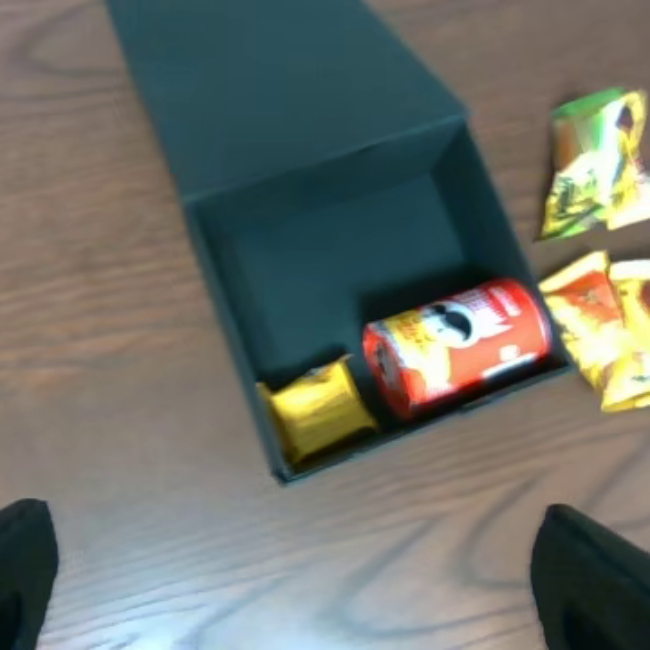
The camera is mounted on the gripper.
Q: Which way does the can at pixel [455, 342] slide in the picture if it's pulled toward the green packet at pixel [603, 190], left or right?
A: Right
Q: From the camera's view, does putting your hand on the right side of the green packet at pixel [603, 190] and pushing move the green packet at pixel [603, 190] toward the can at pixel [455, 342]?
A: Yes
